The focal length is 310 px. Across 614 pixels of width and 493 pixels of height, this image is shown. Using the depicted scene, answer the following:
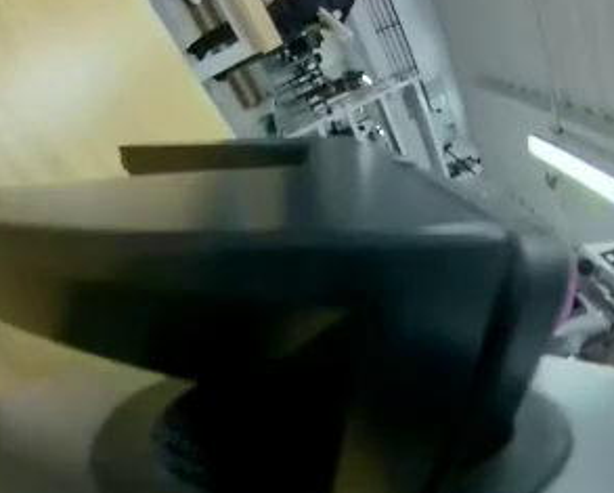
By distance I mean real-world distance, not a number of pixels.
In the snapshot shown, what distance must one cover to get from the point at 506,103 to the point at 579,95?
1.101 m

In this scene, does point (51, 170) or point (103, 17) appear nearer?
point (51, 170)

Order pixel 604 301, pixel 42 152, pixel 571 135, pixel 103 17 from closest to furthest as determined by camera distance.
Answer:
pixel 42 152 < pixel 103 17 < pixel 604 301 < pixel 571 135

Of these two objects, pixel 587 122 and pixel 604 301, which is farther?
pixel 587 122

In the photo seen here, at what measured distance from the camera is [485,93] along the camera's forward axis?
3085mm

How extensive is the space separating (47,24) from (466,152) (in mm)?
4889

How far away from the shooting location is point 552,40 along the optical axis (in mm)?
1793

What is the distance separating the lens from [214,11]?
7.852 ft

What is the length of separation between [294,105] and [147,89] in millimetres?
4007

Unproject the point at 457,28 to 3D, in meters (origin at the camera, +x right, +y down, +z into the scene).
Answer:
(1.790, -2.490, 2.901)

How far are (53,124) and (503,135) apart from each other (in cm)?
422.9

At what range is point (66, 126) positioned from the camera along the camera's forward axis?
0.367ft

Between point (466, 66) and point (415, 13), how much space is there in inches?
57.47

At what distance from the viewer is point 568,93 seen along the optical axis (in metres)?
1.963

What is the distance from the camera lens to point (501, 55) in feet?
8.416

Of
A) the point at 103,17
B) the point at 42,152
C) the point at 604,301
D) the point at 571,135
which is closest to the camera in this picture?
the point at 42,152

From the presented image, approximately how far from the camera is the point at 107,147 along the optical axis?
0.441ft

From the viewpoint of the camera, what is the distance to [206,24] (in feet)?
7.908

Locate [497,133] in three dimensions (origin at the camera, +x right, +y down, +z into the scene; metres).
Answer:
(2.408, -1.342, 3.407)

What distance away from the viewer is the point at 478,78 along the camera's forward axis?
3.228m

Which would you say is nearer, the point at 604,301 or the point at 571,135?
the point at 604,301

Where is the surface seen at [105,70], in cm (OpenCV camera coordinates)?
(-11.5, -9.3, 14.2)

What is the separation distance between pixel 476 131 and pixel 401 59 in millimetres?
1705
